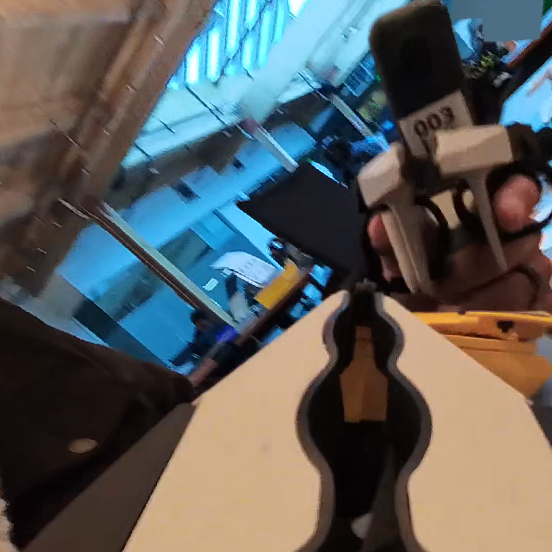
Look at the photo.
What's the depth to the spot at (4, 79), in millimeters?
About 4860 mm
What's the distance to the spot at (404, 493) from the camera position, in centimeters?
About 7.2 cm
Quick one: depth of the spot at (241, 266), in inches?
About 176.1 in
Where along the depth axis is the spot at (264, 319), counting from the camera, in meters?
About 3.753 m
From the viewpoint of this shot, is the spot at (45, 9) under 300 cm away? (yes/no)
No
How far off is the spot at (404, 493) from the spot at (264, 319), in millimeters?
About 3693 mm
